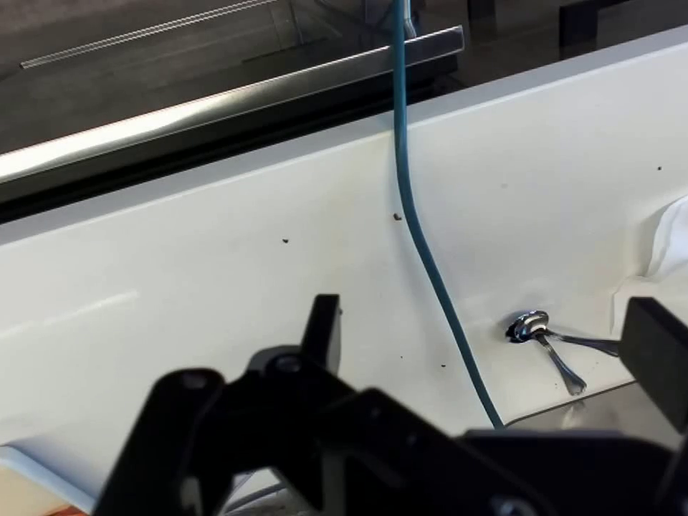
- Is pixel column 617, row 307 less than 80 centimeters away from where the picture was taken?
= yes
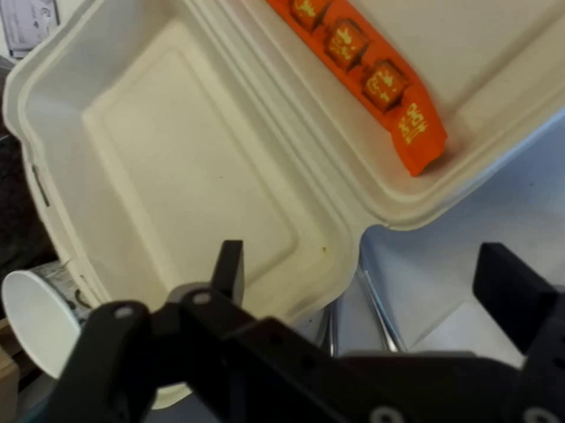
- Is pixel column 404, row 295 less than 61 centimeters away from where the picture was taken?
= yes
